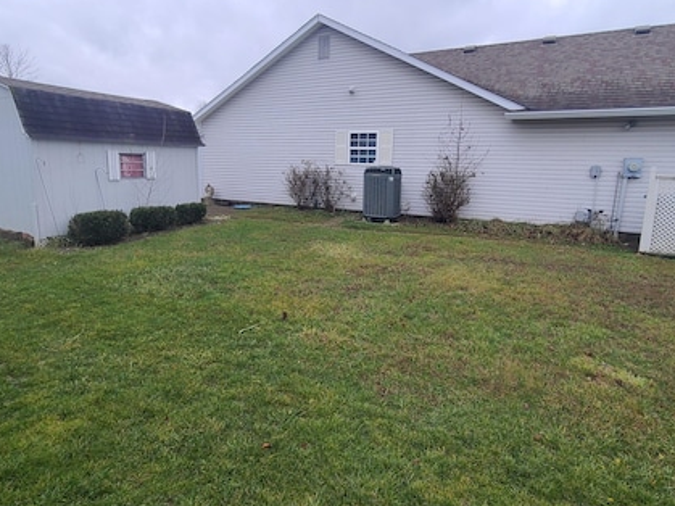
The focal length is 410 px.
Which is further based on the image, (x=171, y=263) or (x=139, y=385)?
(x=171, y=263)

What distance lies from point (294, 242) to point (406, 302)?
3698mm

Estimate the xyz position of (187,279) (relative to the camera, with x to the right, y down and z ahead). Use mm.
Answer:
(-2030, 347, 5503)

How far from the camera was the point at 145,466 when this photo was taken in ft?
7.27

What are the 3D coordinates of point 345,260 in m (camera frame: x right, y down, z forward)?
(0.12, 0.10, 6.80)

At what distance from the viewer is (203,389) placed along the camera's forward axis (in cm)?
298

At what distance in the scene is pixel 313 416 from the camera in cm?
271

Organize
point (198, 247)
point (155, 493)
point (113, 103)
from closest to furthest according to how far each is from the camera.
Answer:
1. point (155, 493)
2. point (198, 247)
3. point (113, 103)

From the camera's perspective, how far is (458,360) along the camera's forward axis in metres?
3.54

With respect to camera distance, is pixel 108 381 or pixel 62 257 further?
pixel 62 257

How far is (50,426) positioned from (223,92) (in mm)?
12737

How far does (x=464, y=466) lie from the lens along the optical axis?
2.32 meters

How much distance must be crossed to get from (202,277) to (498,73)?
33.5ft

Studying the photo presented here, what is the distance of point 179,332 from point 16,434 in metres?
1.57

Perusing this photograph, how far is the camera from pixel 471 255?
293 inches

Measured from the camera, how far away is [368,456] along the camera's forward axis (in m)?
2.36

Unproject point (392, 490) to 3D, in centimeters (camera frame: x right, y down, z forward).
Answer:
(27, 119, 214)

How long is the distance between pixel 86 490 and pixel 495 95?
10.7 m

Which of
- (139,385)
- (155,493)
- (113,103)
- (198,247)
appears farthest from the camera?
(113,103)

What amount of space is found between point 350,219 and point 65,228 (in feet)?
22.1

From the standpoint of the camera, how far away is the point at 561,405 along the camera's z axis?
2.96 meters

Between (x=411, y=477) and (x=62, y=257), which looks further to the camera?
(x=62, y=257)

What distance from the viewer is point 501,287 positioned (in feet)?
18.2
